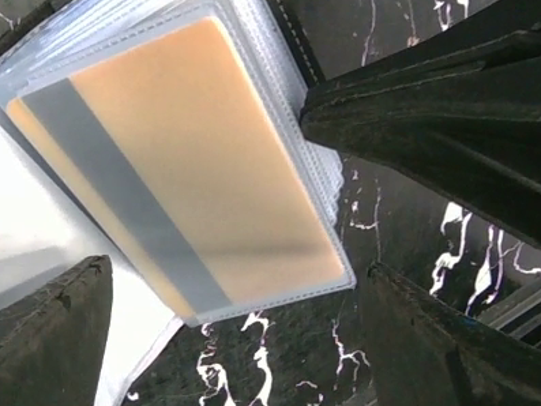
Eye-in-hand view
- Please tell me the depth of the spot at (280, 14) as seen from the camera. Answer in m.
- 0.18 m from the camera.
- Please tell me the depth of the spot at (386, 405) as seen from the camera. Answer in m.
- 0.13 m from the camera.
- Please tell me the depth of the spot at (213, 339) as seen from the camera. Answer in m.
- 0.22 m from the camera.
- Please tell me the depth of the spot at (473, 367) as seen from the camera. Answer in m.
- 0.08 m from the camera.
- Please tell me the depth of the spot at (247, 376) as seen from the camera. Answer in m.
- 0.23 m from the camera.
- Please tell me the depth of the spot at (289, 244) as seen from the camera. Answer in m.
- 0.16 m from the camera.
